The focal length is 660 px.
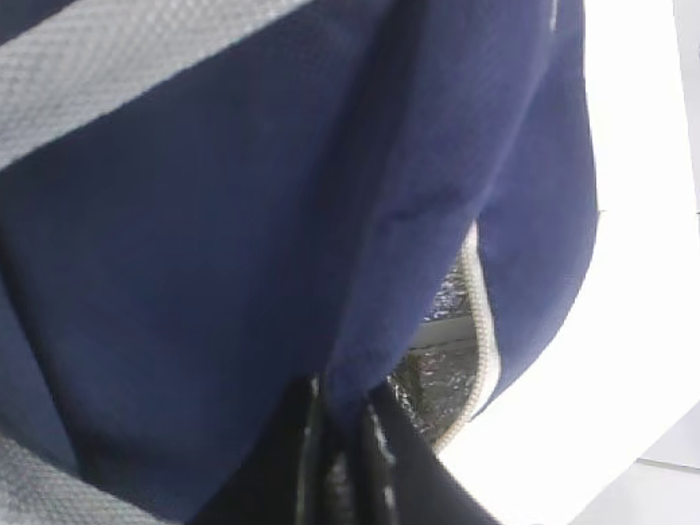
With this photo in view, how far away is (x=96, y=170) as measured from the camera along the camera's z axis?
0.13 metres

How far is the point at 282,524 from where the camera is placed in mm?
74

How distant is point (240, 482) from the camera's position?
3.26 inches

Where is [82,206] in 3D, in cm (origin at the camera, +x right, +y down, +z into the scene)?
(-5.3, -1.1, 13.1)

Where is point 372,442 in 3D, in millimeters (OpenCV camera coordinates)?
(3, 25, 94)

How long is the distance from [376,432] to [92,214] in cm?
7.4

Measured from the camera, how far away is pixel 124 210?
0.13 m

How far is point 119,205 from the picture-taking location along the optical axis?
132 mm

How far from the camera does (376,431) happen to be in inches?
3.78

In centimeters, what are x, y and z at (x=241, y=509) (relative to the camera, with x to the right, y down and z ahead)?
(-1.2, 2.8, 7.6)

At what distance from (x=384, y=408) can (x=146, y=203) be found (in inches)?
2.54

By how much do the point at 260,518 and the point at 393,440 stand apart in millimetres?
25

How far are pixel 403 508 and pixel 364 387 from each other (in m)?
0.03

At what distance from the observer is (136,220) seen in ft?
0.43

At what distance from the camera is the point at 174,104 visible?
5.05 inches

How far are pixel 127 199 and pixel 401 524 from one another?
87mm

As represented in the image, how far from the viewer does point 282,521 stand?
0.07 m
